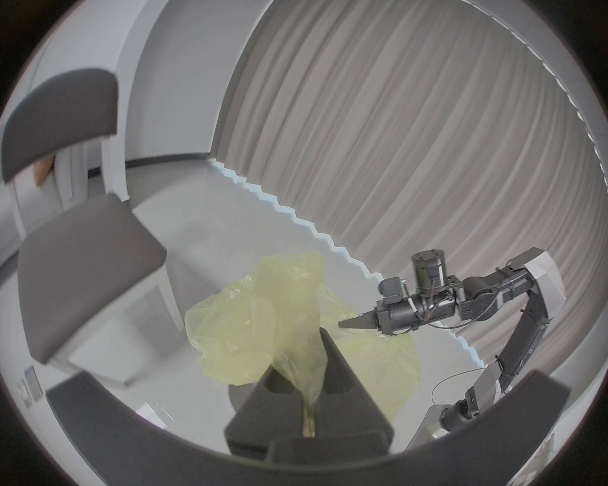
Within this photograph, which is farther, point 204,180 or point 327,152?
point 204,180

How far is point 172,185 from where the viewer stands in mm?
1099

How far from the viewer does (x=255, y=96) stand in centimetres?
119.3

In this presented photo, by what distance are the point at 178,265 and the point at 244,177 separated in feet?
4.044

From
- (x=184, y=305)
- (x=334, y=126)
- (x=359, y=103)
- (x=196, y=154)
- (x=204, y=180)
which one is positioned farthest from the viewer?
(x=196, y=154)

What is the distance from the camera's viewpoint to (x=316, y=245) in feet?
4.406

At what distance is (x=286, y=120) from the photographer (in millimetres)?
1204

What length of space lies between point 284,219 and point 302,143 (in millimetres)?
669

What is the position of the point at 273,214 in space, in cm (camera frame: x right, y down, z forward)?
(-27.1, -26.9, 142.2)

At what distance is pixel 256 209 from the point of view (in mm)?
1369

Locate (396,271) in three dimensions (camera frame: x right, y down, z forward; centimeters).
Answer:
(77.7, 22.2, 125.2)

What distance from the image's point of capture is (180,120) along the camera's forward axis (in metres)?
1.116

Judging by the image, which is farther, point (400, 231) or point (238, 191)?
point (238, 191)

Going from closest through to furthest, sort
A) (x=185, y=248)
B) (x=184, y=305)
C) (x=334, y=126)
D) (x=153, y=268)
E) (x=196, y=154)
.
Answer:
(x=153, y=268)
(x=184, y=305)
(x=185, y=248)
(x=334, y=126)
(x=196, y=154)

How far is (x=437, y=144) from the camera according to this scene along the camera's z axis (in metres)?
0.788

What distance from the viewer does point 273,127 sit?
49.81 inches

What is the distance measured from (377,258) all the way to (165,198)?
5.680 feet

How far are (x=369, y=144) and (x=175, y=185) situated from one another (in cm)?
155.6

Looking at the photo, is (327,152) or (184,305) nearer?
(184,305)

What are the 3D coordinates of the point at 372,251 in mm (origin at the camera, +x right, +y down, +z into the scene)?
(574, 61, 1321)

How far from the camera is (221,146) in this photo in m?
1.579

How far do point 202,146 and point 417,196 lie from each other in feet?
7.274

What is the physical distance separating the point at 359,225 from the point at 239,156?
138.3cm
